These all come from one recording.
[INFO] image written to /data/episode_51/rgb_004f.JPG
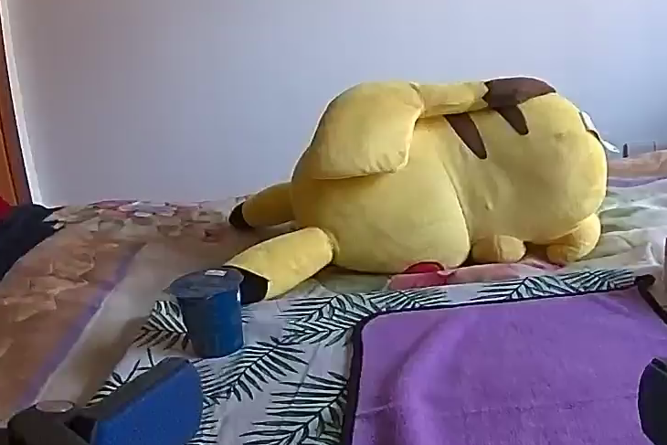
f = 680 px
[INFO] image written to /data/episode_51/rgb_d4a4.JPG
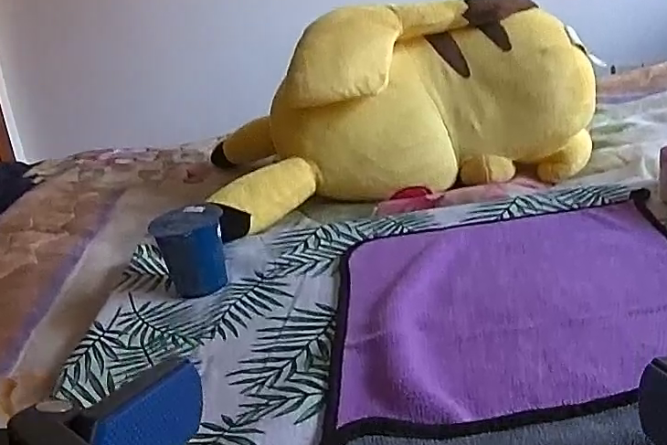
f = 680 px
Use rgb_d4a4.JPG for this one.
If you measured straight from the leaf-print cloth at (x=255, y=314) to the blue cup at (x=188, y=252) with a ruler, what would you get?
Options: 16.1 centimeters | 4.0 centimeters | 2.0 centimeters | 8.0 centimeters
8.0 centimeters
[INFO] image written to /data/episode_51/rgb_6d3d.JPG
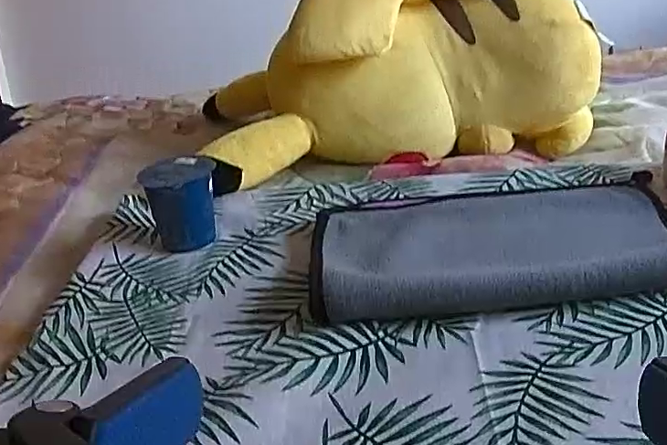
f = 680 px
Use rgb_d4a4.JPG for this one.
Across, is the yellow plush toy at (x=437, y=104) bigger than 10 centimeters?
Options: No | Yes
Yes
